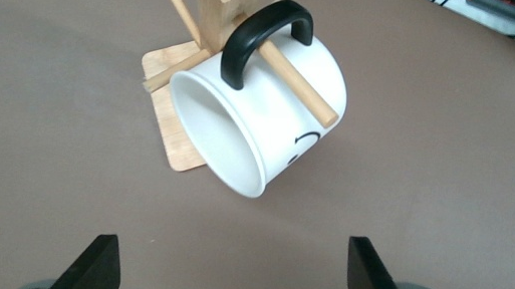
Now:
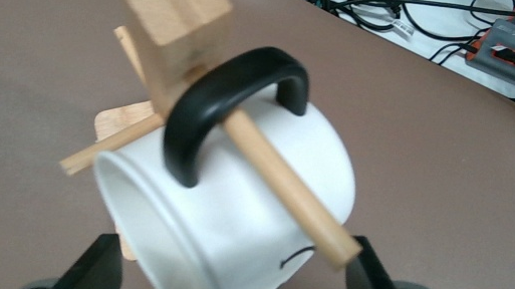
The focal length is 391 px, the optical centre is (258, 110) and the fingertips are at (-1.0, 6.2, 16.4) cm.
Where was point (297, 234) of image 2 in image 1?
[303, 121]
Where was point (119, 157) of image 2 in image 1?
[192, 73]
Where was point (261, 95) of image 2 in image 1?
[281, 32]
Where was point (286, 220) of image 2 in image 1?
[299, 110]
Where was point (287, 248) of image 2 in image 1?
[299, 130]
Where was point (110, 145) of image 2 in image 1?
[180, 68]
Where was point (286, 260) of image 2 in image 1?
[298, 138]
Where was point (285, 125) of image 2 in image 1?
[297, 52]
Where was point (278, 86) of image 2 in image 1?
[292, 25]
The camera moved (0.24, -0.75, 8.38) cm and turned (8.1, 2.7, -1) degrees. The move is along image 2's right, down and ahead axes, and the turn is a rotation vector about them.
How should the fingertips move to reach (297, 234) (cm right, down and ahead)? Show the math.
Match in image 1: (303, 121)
Lens distortion: small
With the camera's turn undone = (303, 121) rotated by (-8.1, -2.7, 1) degrees = (284, 177)
Parallax in y = 177 - 234 = -57 px
Pixels from centre = 177 - 110 = 67 px
Depth = (focal length * move down - pixels from centre * move ahead) / parallax = (391 * (-0.75) - 67 * 8.38) / (-57) = (-293.25 - 561.46) / (-57) = -854.71 / (-57) = 15.0 cm
Right of the camera = (x - centre x) * depth / focal length = (297 - 258) * 15.0 / 391 = 1.5 cm
Down from the camera = (y - centre y) * depth / focal length = (234 - 110) * 15.0 / 391 = 4.8 cm
Offset = (right, down, depth) - fingertips = (1.5, 4.8, 15.0) - (-1.0, 6.2, 16.4) = (2.5, -1.4, -1.4) cm
Would the fingertips close on that exact spot? maybe
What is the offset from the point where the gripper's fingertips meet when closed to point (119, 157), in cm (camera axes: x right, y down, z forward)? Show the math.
Match in image 1: (192, 73)
Lens distortion: small
With the camera's turn undone = (192, 73) rotated by (-8.1, -2.7, 1) degrees = (173, 127)
Parallax in x = 173 - 119 = 54 px
Pixels from centre = 173 - 258 = -85 px
Depth = (focal length * move right - pixels from centre * move ahead) / parallax = (391 * 0.24 - (-85) * 8.38) / 54 = (93.84 - (-712.3)) / 54 = 806.14 / 54 = 14.9 cm
Right of the camera = (x - centre x) * depth / focal length = (119 - 258) * 14.9 / 391 = -5.3 cm
Down from the camera = (y - centre y) * depth / focal length = (157 - 110) * 14.9 / 391 = 1.8 cm
Offset = (right, down, depth) - fingertips = (-5.3, 1.8, 14.9) - (-1.0, 6.2, 16.4) = (-4.3, -4.4, -1.5) cm
Would the fingertips close on that exact spot? no
